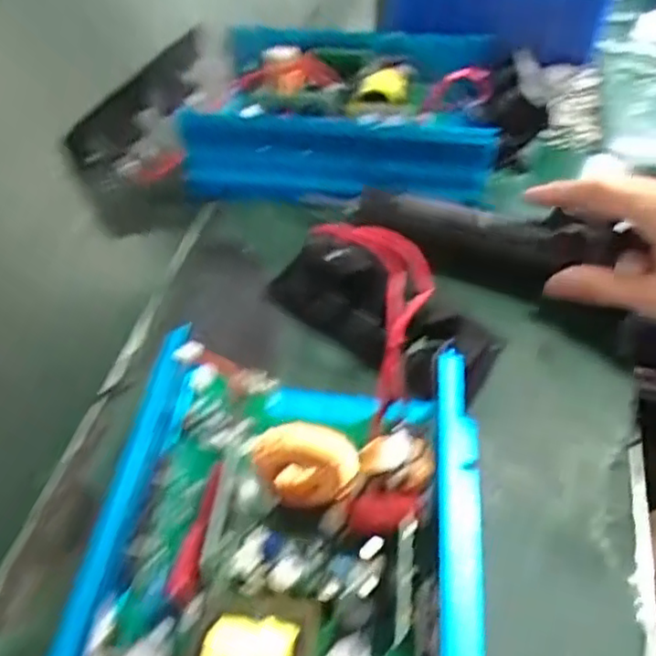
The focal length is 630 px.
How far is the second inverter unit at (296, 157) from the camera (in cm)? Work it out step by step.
Edges: (75, 169), (495, 130)
Physical size: about 32.1 cm
Apparent size = sqrt((495 - 75)^2 + (169 - 130)^2) = 422 px
Distance from the camera = focal length * physical size / apparent size = 630 * 32.1 / 422 = 47.9 cm
